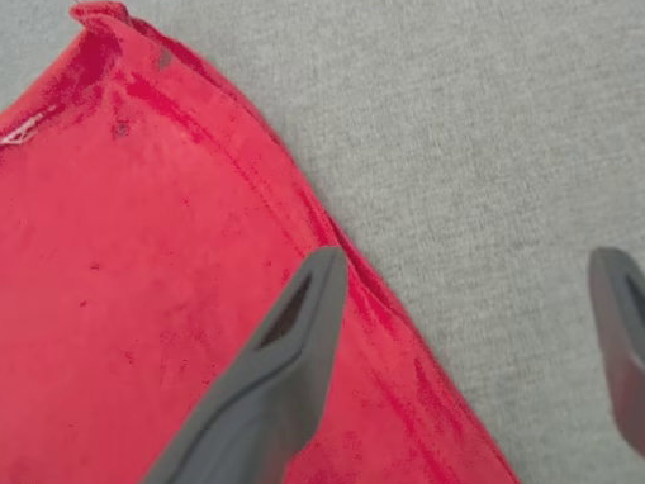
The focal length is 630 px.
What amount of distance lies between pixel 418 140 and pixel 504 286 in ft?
0.21

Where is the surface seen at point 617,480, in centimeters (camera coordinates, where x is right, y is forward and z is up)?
(7.3, 14.3, -6.0)

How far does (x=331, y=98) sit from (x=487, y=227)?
83 millimetres

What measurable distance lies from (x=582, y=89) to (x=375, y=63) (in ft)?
0.26

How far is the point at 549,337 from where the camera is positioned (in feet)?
0.54

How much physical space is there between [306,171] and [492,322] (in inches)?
3.41

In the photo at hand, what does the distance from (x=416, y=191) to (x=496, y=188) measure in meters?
0.03

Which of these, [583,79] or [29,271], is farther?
[29,271]

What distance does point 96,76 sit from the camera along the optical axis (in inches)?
10.93

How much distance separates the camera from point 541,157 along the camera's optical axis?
0.19m

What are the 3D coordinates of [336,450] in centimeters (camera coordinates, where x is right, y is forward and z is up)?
(0.4, 17.2, -5.6)

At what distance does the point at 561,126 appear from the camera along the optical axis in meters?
0.19

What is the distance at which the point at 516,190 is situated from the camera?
189 millimetres

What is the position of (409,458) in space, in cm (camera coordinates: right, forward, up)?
(2.3, 16.5, -5.8)

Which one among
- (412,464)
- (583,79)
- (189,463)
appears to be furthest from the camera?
(583,79)

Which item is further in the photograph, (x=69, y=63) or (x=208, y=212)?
(x=69, y=63)

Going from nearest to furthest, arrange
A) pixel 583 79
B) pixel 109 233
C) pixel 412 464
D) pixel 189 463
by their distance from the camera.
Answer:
pixel 189 463 < pixel 412 464 < pixel 583 79 < pixel 109 233

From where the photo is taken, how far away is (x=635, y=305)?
0.09 metres

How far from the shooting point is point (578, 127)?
0.628 ft

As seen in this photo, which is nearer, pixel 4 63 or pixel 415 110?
pixel 415 110

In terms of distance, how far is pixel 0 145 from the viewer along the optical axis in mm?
282

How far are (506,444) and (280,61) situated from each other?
17.2 centimetres

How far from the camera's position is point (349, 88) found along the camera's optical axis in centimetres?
23.5
